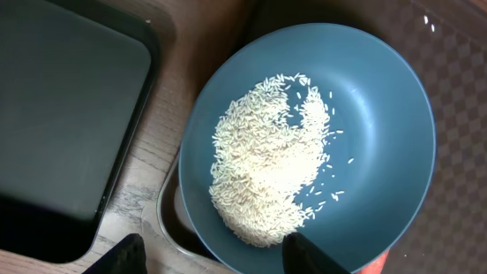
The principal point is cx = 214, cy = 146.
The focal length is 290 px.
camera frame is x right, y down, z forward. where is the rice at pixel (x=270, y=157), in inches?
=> [1.9, 0.4, 9.9]
